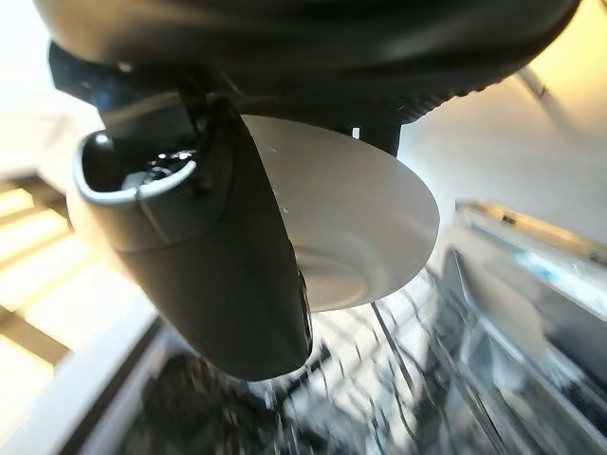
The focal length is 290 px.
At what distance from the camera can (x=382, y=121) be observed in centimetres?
7.1

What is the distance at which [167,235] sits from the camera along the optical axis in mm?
50

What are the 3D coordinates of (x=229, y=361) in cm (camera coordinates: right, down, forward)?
(-2.0, 3.4, 7.9)

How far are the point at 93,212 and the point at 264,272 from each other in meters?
0.03

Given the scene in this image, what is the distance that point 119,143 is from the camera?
0.152ft

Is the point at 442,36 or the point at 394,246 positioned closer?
the point at 442,36

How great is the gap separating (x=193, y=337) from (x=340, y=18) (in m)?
0.07

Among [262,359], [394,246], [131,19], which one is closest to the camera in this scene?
[131,19]

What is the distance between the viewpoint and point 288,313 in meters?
0.07

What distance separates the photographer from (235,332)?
70mm

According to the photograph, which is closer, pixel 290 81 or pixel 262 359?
pixel 290 81

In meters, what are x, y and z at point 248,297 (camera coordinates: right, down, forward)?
(-0.012, 0.013, 0.064)

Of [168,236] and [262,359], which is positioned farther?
[262,359]

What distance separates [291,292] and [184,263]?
27mm

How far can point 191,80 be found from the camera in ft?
0.14

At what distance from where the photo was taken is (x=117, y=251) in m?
0.05

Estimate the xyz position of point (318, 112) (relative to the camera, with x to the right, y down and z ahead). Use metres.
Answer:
(0.003, -0.027, 0.062)

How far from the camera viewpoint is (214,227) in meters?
0.05

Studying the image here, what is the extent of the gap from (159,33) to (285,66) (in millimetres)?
19

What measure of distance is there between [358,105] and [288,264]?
38 millimetres

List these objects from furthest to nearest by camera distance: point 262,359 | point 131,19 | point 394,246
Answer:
point 394,246
point 262,359
point 131,19

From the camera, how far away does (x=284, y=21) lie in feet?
0.13
